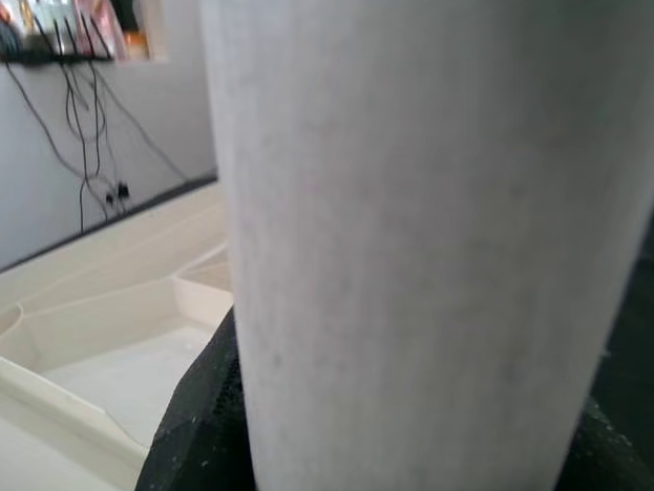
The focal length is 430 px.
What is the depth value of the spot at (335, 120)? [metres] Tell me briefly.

I'd estimate 0.042m.

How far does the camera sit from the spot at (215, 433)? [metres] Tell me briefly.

It's 0.063m away.

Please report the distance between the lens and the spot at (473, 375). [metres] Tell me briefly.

The spot at (473, 375) sits about 0.052m away.

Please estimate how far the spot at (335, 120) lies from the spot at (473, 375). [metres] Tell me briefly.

Roughly 0.034m.

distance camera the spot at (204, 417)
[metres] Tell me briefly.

Roughly 0.064m.

